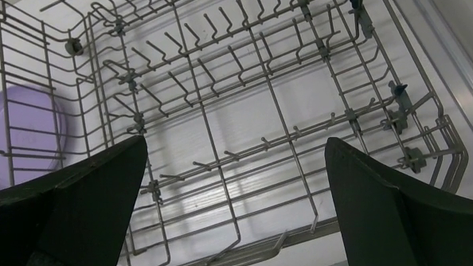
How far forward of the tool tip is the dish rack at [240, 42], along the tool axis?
32.7 cm from the fingertips.

